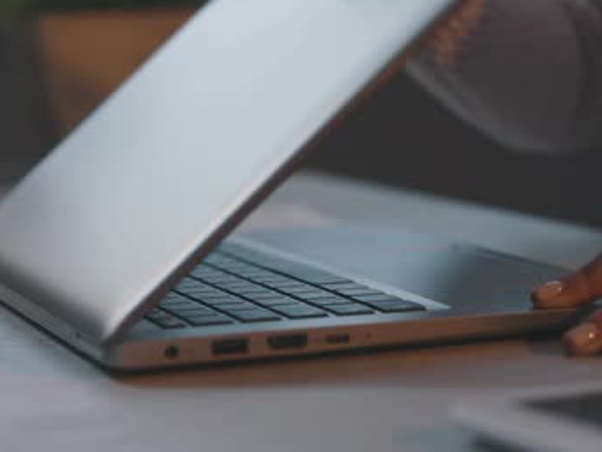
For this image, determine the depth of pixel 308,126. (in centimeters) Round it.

88 cm

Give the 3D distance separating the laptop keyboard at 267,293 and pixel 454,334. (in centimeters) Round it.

8 cm

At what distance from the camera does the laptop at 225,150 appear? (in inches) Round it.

36 in

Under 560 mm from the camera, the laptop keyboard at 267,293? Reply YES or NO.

NO

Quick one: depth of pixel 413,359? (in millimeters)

876 mm

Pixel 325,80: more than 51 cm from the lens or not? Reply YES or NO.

YES

